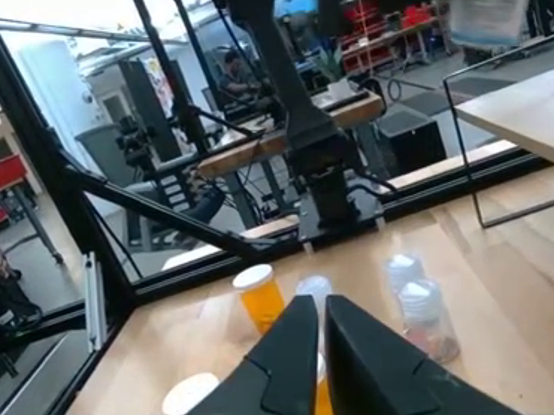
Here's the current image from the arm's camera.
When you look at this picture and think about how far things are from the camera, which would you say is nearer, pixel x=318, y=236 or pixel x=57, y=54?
pixel x=318, y=236

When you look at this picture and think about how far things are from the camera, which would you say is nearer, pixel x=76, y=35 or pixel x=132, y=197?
pixel x=132, y=197

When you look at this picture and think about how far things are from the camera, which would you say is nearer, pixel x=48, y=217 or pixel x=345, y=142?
pixel x=345, y=142

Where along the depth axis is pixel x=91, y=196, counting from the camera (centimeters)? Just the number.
74.1

